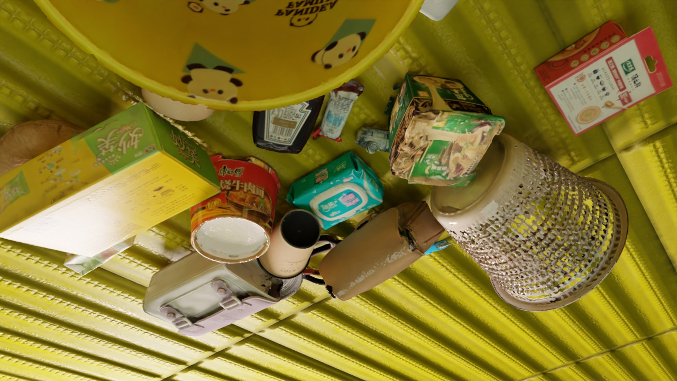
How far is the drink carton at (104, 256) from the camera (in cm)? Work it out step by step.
Edge pixels: (63, 263), (133, 244)
Real size across the line of sight: about 11.4 cm
Size in pixels = sqrt((133 - 63)^2 + (263 - 244)^2) = 73 px
Focal length: about 490 px
Distance from the camera = focal length * real size / size in pixels = 490 * 11.4 / 73 = 76.5 cm
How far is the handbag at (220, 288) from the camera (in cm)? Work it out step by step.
Edge pixels: (148, 314), (258, 265)
Real size across the line of sight: about 20.6 cm
Size in pixels = sqrt((258 - 148)^2 + (314 - 265)^2) = 120 px
Distance from the camera = focal length * real size / size in pixels = 490 * 20.6 / 120 = 84.1 cm
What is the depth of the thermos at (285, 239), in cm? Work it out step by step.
Edge pixels: (307, 211), (275, 276)
Real size across the line of sight: about 11.4 cm
Size in pixels = sqrt((307 - 275)^2 + (276 - 211)^2) = 72 px
Distance from the camera = focal length * real size / size in pixels = 490 * 11.4 / 72 = 77.6 cm
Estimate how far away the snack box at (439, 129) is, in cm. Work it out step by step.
Edge pixels: (389, 126), (504, 126)
Real size across the line of sight: about 14.6 cm
Size in pixels = 504 - 389 = 115 px
Distance from the camera = focal length * real size / size in pixels = 490 * 14.6 / 115 = 62.2 cm
